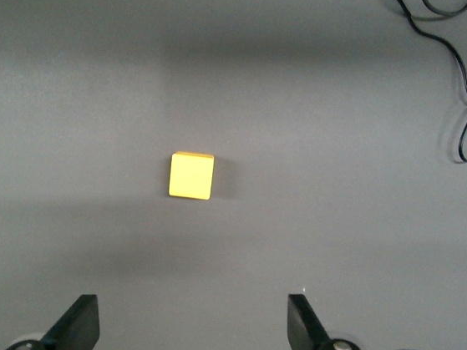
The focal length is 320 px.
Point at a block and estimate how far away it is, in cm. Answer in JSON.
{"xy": [191, 169], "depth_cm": 38.3}
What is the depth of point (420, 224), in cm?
44.7
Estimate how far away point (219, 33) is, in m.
0.405
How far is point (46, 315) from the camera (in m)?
0.479
